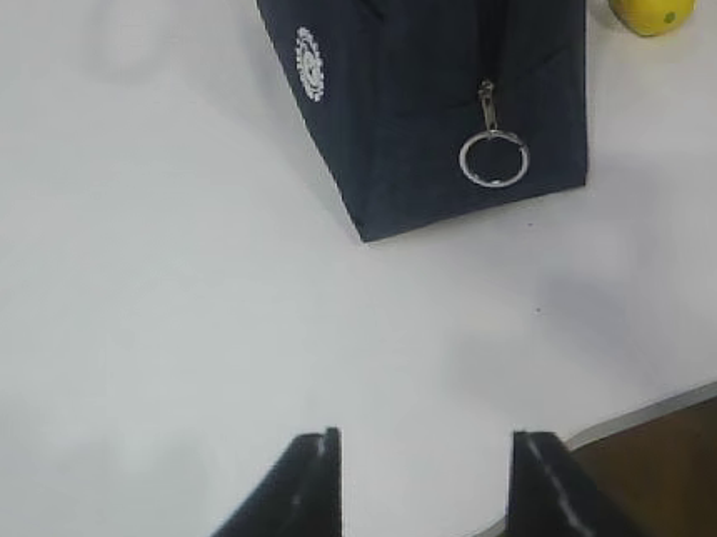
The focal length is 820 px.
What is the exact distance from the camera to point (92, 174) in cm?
51.7

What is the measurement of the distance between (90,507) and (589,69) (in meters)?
0.387

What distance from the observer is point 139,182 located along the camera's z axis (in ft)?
1.671

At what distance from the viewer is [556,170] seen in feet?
1.470

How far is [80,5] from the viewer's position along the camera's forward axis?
2.023 feet

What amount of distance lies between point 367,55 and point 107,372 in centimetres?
20.9

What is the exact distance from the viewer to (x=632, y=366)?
400 millimetres

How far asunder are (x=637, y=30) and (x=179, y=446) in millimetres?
384

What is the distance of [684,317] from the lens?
41.2 cm

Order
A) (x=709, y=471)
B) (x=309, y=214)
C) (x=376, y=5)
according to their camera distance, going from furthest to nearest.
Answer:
(x=709, y=471)
(x=309, y=214)
(x=376, y=5)

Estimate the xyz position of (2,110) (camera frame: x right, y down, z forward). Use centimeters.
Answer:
(-23.2, -10.3, 55.9)

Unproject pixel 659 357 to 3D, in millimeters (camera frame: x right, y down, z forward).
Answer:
(150, 44, 400)

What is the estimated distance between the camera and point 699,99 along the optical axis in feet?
1.633

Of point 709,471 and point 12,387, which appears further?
point 709,471

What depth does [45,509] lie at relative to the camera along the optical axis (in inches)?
15.57

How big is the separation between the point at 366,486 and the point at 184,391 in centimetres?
10.8

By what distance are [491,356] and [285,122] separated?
0.691 feet

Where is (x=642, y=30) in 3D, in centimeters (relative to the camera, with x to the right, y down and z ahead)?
(18.6, -15.6, 53.1)

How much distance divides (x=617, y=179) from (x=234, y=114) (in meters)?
0.244

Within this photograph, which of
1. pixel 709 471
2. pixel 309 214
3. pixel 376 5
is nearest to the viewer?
pixel 376 5

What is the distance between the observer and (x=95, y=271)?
474mm

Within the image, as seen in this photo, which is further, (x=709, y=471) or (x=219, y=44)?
(x=709, y=471)

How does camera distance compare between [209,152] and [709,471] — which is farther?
[709,471]
